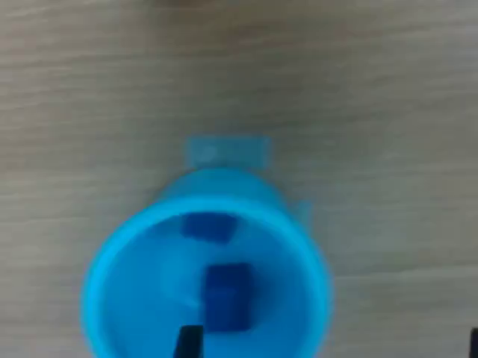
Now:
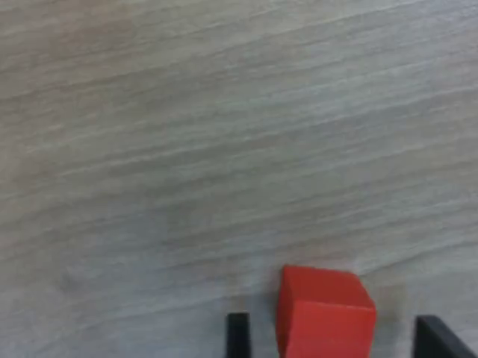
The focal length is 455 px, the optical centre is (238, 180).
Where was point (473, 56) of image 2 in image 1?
out of view
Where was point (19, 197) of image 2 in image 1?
out of view
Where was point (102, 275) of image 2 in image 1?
out of view
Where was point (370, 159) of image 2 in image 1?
out of view
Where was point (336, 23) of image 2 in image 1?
out of view
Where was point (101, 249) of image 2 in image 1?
out of view
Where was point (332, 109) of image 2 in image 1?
out of view
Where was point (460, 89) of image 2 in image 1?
out of view
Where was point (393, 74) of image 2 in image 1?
out of view
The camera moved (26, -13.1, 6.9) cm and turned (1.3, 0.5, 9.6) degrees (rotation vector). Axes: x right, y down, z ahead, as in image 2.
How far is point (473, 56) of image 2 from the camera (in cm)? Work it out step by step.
Match in image 1: out of view, so can't triangulate
Depth by eye ≈ 14.5 cm
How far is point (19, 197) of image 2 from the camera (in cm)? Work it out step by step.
Match in image 1: out of view, so can't triangulate
Depth by eye ≈ 15.0 cm
